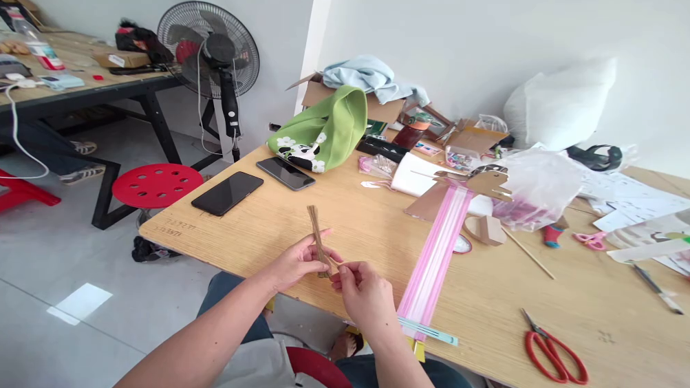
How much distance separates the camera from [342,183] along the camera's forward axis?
23.83 inches

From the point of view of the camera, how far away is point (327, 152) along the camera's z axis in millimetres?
581

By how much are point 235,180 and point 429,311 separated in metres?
1.858

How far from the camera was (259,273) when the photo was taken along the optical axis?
285mm

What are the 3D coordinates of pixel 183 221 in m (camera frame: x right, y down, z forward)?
(-0.313, 0.069, 0.360)

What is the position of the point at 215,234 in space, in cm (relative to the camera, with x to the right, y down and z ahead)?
(-24.3, 10.1, 35.8)

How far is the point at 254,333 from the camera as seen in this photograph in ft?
1.362

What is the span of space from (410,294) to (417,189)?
0.383 meters

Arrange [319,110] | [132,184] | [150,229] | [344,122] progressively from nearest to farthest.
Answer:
1. [150,229]
2. [344,122]
3. [319,110]
4. [132,184]

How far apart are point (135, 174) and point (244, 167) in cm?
63.2

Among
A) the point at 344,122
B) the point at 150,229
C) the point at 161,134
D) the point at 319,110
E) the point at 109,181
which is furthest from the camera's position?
the point at 161,134

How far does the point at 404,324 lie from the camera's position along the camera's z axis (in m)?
0.337

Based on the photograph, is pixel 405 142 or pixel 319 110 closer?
pixel 319 110

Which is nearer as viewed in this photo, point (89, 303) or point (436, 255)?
point (436, 255)

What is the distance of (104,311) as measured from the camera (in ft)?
2.214

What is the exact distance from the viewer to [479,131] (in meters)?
0.899

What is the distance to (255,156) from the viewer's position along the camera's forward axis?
0.581 meters

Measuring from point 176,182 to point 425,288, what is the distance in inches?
36.69

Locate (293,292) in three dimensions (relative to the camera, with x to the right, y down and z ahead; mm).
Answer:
(-81, 210, 323)

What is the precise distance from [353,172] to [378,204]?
6.21 inches

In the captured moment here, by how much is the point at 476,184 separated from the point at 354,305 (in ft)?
1.193

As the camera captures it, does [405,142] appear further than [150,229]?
Yes

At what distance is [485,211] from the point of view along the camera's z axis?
65.5cm
